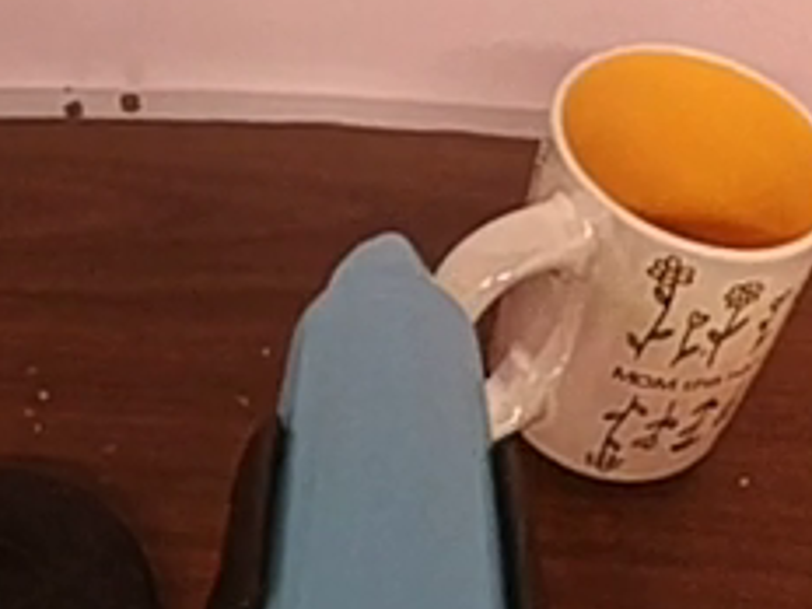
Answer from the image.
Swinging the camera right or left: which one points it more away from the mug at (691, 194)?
left
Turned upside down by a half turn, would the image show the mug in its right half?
no
